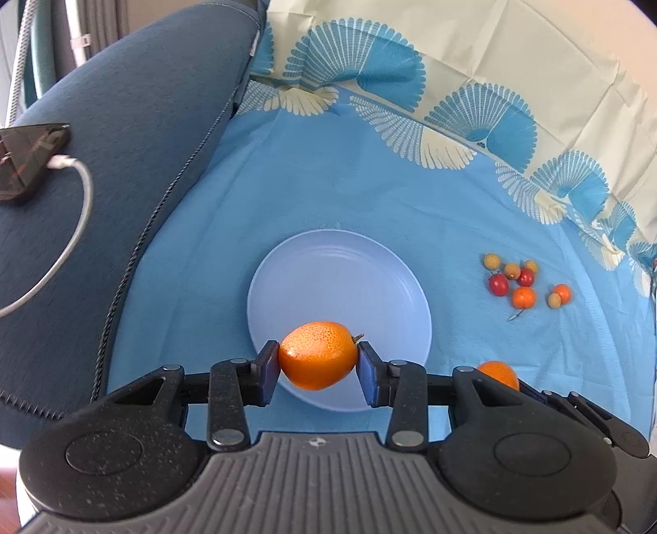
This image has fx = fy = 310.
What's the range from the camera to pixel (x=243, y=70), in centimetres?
41.6 centimetres
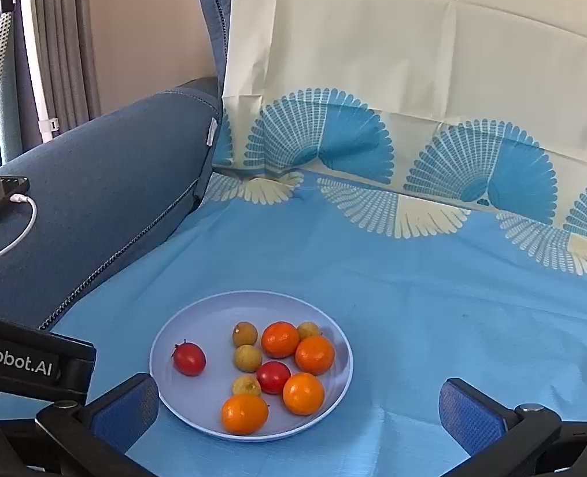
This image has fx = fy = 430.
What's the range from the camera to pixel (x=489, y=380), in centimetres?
40.0 centimetres
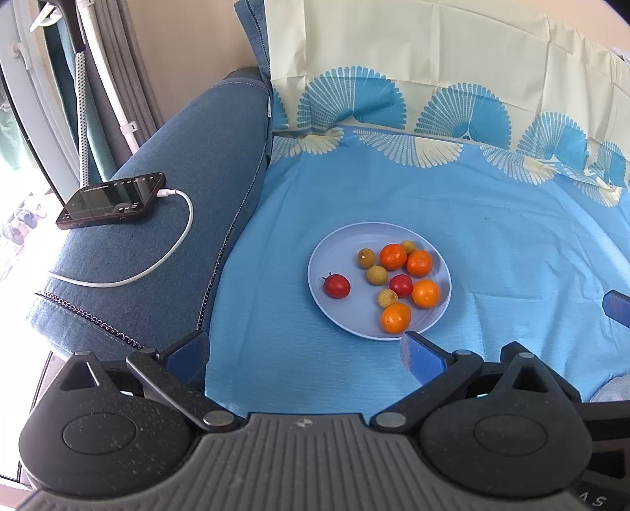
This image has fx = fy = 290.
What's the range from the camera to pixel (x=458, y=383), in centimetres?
7.3 centimetres
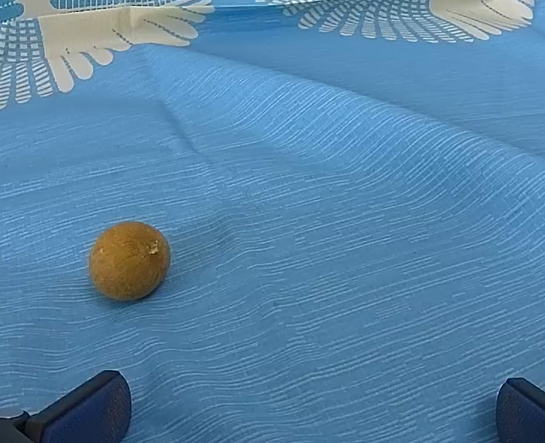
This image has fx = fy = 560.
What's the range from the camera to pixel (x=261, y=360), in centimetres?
15.3 centimetres
